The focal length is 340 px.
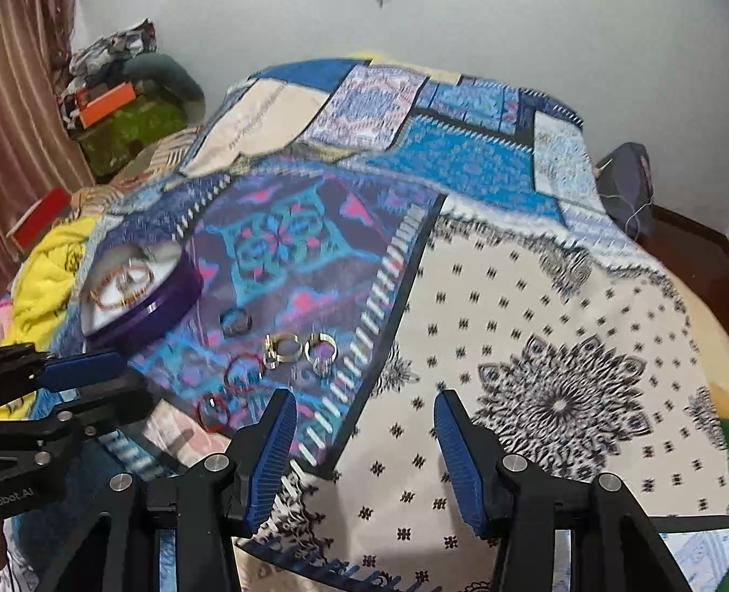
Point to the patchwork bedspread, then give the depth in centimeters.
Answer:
(534, 294), 20.6 centimeters

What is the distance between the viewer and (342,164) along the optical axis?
342 mm

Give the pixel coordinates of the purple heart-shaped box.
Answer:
(154, 304)

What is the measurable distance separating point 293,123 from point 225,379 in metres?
0.520

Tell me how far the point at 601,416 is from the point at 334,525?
0.139 meters

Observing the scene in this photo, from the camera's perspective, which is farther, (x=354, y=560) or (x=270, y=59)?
(x=270, y=59)

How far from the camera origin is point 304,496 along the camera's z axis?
0.434 ft

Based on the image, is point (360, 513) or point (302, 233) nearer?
point (360, 513)

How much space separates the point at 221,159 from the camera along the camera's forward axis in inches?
19.39

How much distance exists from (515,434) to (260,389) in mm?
143

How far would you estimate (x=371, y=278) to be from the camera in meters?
0.217

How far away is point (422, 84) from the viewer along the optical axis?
57.6 cm

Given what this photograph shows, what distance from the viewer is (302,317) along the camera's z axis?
0.692 ft

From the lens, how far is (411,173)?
0.381m

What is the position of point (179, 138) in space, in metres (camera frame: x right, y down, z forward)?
(-0.612, -0.538, 0.908)

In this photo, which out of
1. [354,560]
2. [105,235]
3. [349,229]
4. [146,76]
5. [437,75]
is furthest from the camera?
[146,76]

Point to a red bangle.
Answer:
[242,372]

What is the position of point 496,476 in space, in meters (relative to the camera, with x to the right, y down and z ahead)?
(0.032, 0.043, 0.067)

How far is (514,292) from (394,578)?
18.3 centimetres

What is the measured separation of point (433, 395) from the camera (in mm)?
176
